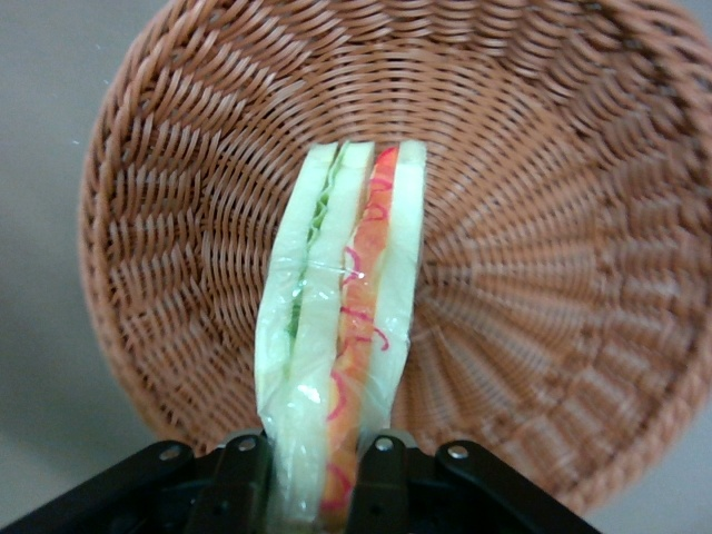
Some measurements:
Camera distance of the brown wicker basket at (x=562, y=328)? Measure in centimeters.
23.0 centimeters
